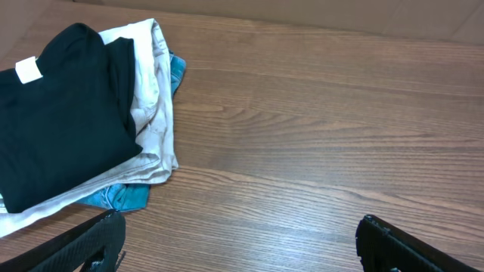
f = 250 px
Figure out whether the cloth at (66, 140) lies left or right of the hand.
Answer: Hmm, left.
i need the depth for the white label
Answer: It's roughly 33 cm from the lens.
Which direction, left or right, aligns the end effector with the white label?
Answer: Pretty sure it's left.
